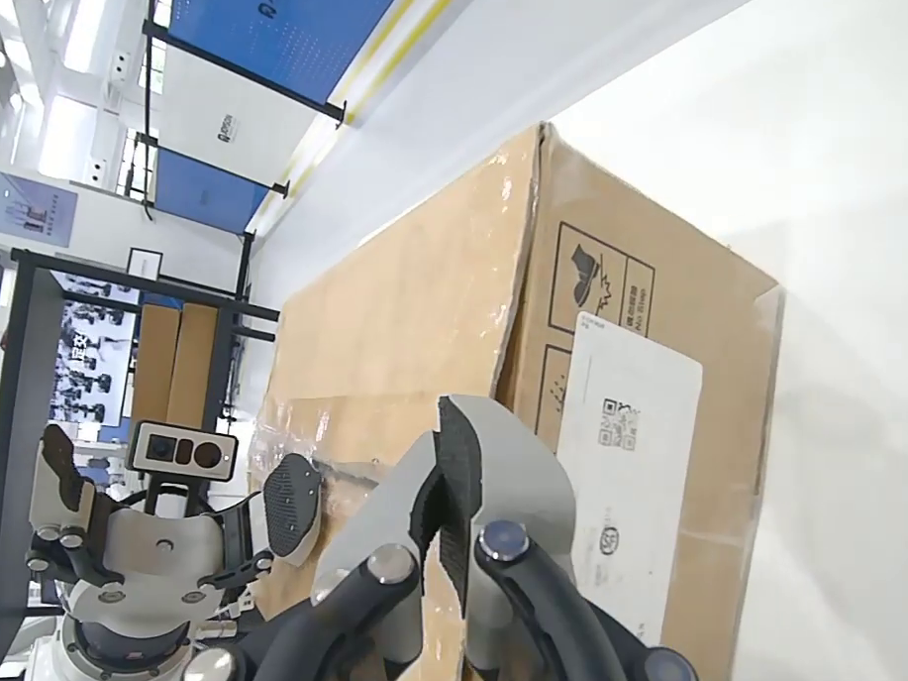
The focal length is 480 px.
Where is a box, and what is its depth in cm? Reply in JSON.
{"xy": [538, 259], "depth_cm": 15.3}
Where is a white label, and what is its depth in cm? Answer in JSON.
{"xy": [630, 404], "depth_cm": 17.9}
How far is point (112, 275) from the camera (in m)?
0.770
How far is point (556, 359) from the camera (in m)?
0.160
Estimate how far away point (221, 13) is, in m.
2.069
